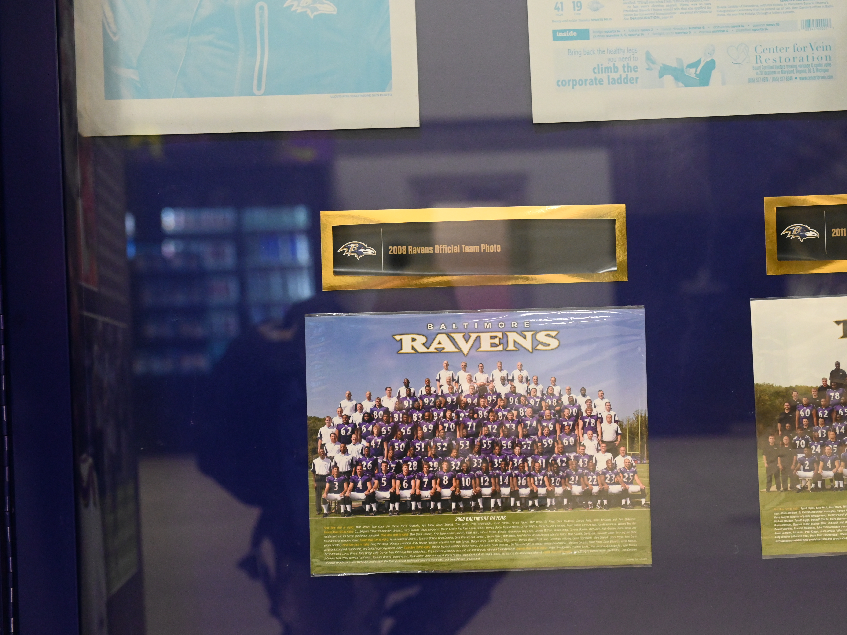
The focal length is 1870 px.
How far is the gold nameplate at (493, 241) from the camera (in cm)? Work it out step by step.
Edge pixels: (321, 250), (625, 243)
True span ≈ 25.7 cm
Span in pixels = √((625 − 321)² + (250 − 243)²) = 304 px
Distance from the camera = focal length × true span ÷ span in pixels = 1870 × 25.7 ÷ 304 = 158.1 cm
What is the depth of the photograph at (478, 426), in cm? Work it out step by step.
Edge pixels: (309, 442), (647, 442)
True span ≈ 28.6 cm
Span in pixels = 647 − 309 = 338 px
Distance from the camera = focal length × true span ÷ span in pixels = 1870 × 28.6 ÷ 338 = 158.2 cm
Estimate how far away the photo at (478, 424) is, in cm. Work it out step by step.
Edge pixels: (309, 439), (646, 439)
True span ≈ 28.5 cm
Span in pixels = 646 − 309 = 337 px
Distance from the camera = focal length × true span ÷ span in pixels = 1870 × 28.5 ÷ 337 = 158.1 cm
